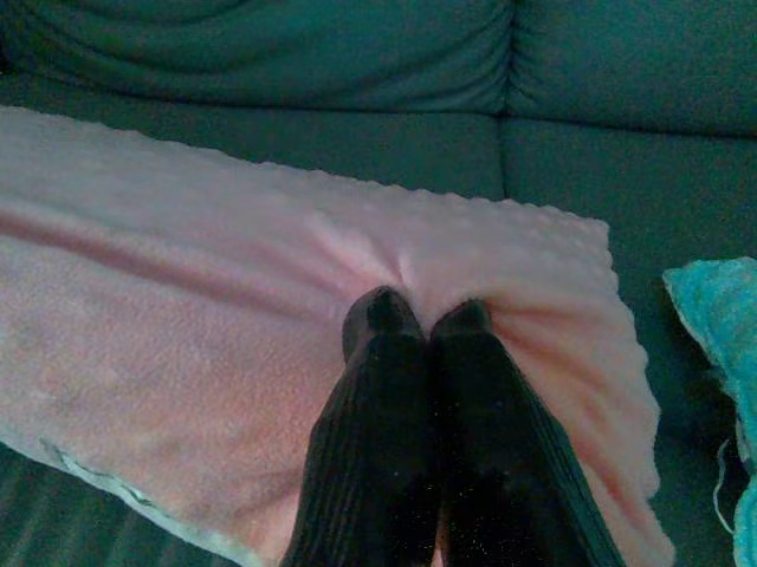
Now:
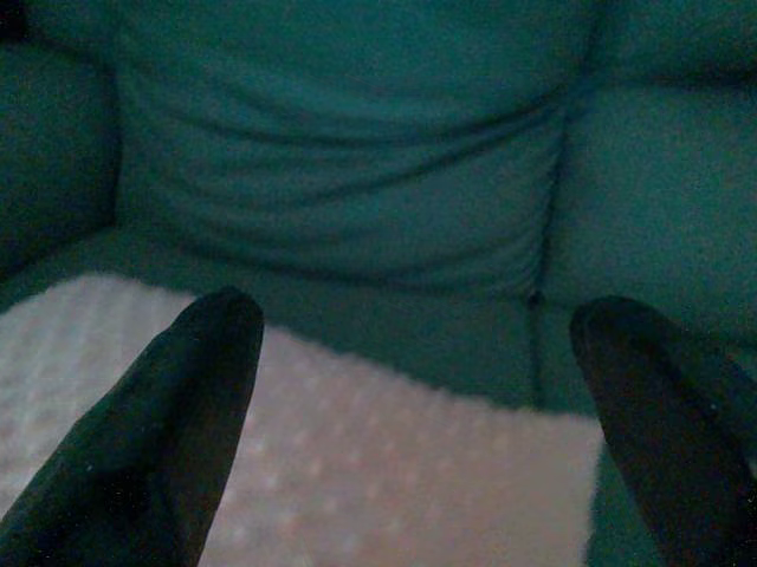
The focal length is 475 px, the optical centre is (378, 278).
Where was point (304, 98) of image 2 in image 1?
out of view
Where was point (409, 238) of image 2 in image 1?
[353, 44]
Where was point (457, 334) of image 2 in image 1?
[414, 149]
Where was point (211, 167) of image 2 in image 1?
out of view
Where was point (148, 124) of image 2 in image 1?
out of view
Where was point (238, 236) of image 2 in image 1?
[152, 63]
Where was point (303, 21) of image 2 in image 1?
out of view
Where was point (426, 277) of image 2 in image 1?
[377, 92]
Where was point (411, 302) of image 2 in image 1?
[361, 121]
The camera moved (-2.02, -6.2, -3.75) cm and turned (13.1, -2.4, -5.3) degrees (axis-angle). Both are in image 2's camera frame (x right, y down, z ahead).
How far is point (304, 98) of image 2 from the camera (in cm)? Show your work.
Match in image 1: out of view, so can't triangulate
Depth by eye ~ 43.2 cm
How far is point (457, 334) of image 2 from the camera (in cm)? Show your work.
Match in image 1: (414, 149)
Lens distortion: small
With the camera's turn undone = (414, 149) rotated by (-13.1, 2.4, 5.3) degrees = (439, 265)
Disparity in y = 265 - 334 = -69 px
Pixels from centre = 265 - 278 = -13 px
Depth = (focal length * move down - pixels from centre * move ahead) / disparity = (475 * (-6.2) - (-13) * (-3.75)) / (-69) = (-2945 - 48.75) / (-69) = -2993.75 / (-69) = 43.4 cm
